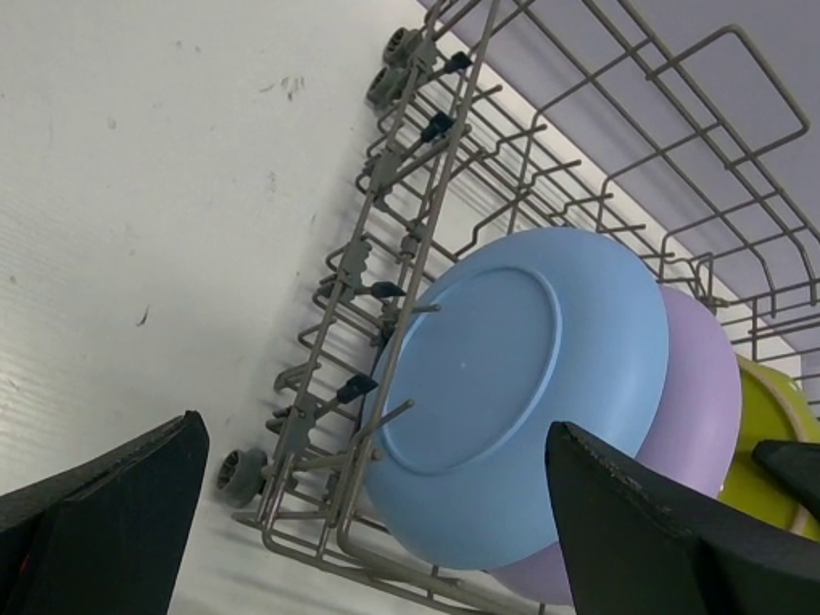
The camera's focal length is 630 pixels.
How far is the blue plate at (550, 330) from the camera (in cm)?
31.8
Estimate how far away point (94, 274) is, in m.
0.36
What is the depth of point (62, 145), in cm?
36.2
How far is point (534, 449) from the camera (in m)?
0.27
